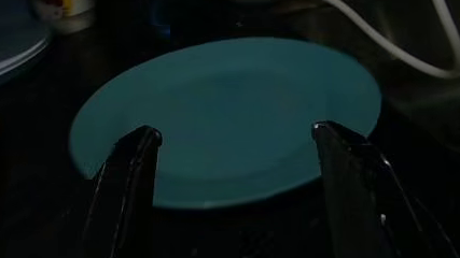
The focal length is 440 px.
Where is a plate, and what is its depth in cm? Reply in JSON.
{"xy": [234, 105], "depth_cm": 33.1}
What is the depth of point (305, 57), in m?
0.357
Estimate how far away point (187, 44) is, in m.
0.472
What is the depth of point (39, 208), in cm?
26.3
